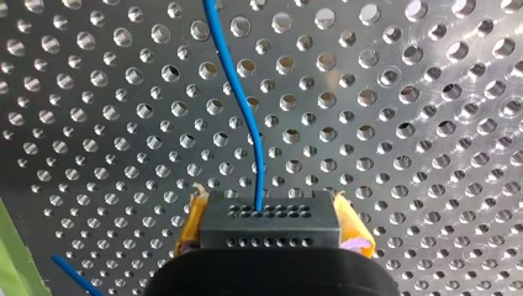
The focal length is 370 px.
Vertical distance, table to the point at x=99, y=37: 0 centimeters
